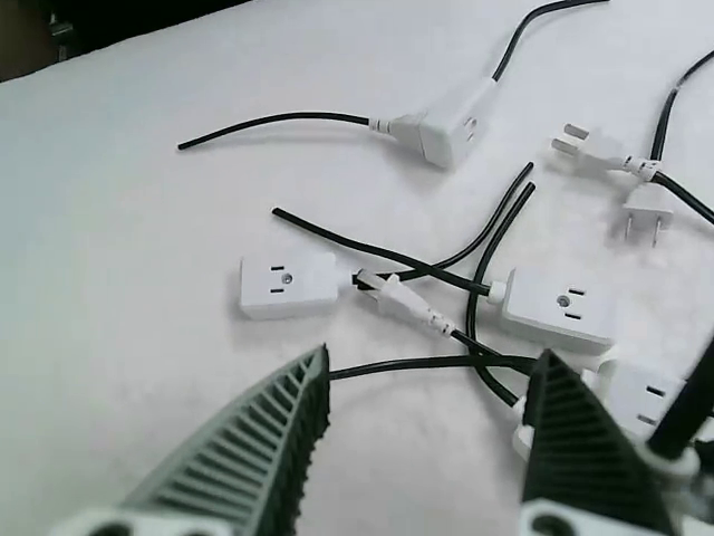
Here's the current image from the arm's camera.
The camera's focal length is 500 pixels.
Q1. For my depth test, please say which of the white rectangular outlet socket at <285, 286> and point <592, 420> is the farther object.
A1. The white rectangular outlet socket at <285, 286>.

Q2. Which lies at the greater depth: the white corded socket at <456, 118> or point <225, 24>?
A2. Point <225, 24>.

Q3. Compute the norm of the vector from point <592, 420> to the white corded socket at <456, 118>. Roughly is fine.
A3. About 8 inches.

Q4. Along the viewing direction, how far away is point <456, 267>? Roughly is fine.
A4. About 10 inches.

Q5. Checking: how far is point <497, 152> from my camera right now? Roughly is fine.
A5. About 11 inches.

